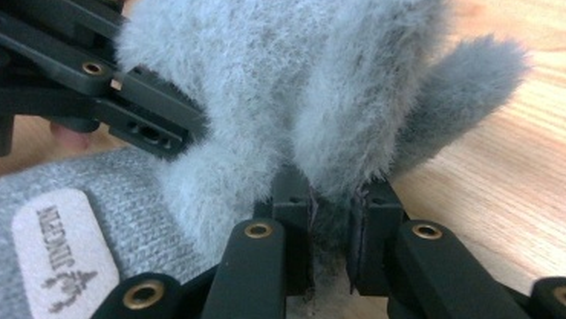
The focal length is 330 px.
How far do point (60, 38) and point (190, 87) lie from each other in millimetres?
66

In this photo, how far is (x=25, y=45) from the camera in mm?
84

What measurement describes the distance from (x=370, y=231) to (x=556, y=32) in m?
0.137

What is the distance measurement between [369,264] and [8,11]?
135 millimetres

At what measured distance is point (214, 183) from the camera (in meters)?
0.089

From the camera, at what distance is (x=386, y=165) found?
0.083 m

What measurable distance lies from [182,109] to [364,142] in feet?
0.150

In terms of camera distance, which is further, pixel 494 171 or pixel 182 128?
pixel 494 171

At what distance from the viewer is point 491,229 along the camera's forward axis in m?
0.111

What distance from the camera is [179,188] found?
0.315ft

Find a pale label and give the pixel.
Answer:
(61, 260)

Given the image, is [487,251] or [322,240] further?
[487,251]

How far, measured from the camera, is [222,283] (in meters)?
0.054

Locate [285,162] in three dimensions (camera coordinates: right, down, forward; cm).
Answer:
(0.1, 0.1, 8.7)

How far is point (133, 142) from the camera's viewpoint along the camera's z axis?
0.302 ft

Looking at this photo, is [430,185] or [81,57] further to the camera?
[430,185]

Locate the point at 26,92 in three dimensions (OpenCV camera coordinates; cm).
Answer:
(-6.2, -1.6, 8.2)

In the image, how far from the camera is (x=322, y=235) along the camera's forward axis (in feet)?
0.289
